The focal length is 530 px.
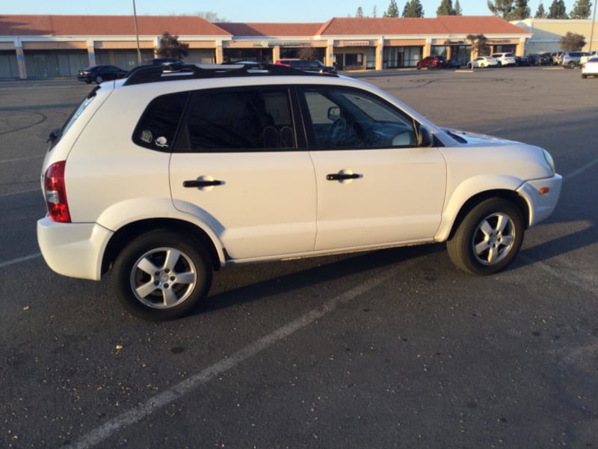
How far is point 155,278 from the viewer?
4145 mm

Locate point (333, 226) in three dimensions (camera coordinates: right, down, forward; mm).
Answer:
(291, 16, 4430)

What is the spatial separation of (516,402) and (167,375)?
7.33 ft

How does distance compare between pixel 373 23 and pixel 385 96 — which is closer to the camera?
pixel 385 96

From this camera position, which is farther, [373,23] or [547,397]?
[373,23]

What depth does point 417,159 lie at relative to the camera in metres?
4.54

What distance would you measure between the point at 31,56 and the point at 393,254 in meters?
65.0

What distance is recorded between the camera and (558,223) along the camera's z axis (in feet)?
21.6

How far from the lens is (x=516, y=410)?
315 cm

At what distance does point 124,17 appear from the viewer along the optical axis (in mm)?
61719

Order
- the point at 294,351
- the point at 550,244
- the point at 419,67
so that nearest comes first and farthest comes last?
the point at 294,351, the point at 550,244, the point at 419,67

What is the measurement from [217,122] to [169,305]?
1505mm

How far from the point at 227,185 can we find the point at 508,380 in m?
2.41

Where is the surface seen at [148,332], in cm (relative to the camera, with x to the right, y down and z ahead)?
(-117, 84, 411)

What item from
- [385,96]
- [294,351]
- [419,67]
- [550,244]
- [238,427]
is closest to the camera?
[238,427]

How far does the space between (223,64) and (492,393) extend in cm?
379

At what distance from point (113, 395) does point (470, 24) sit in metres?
80.3

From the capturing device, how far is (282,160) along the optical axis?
4.20 meters

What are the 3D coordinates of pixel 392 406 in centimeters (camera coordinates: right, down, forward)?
(56, 110, 319)

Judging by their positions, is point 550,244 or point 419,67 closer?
point 550,244

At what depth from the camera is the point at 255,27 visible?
65375 mm

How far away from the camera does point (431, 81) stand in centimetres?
3759

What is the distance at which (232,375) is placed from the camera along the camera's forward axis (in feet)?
11.6
